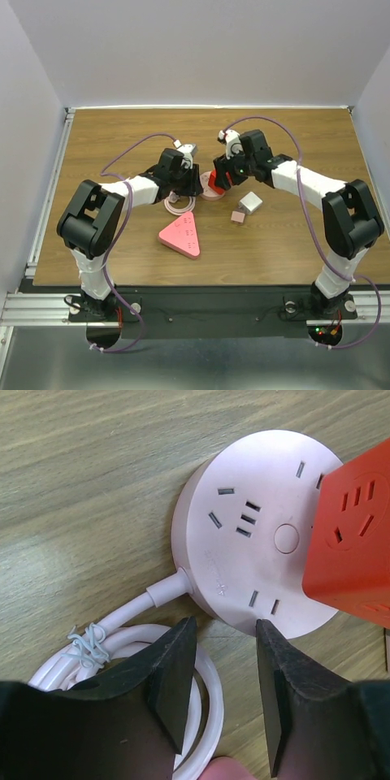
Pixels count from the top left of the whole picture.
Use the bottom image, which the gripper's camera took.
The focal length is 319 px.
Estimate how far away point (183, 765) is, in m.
0.17
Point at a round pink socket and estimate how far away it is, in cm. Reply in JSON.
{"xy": [244, 544], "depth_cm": 14.4}
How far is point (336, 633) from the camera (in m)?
0.21
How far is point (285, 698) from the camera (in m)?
0.06
